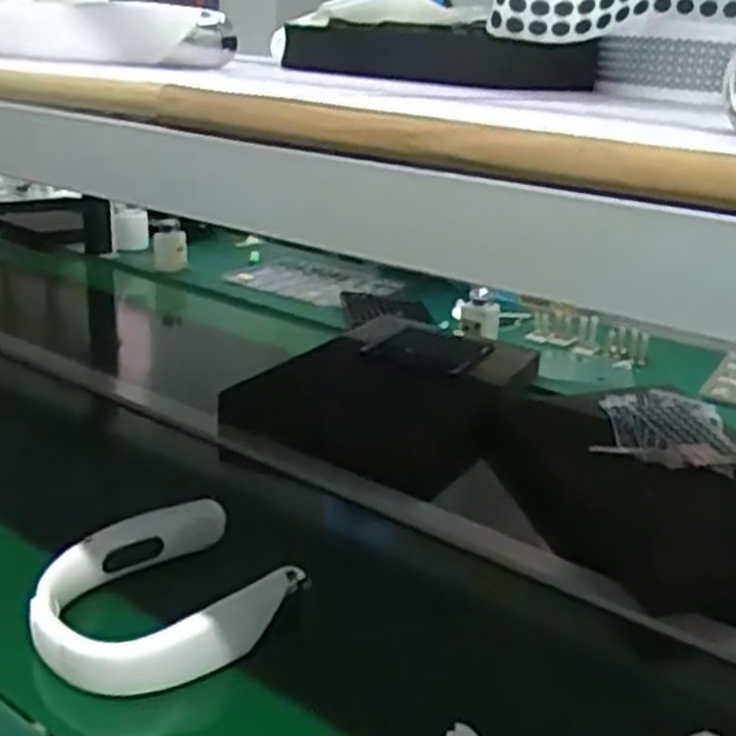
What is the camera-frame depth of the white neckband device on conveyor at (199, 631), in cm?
72.6
